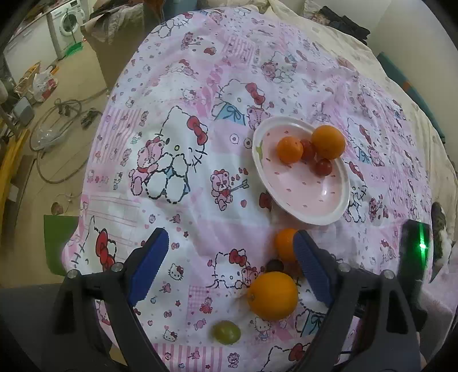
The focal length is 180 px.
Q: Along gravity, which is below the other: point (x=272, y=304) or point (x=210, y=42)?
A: point (x=210, y=42)
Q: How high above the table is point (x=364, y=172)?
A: about 26 millimetres
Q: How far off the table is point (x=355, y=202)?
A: about 20 millimetres
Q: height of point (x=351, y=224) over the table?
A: about 23 millimetres
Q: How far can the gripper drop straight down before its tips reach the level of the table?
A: about 80 millimetres
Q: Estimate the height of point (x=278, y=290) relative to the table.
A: about 44 millimetres
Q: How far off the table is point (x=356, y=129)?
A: about 27 millimetres
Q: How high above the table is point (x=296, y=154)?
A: about 22 millimetres
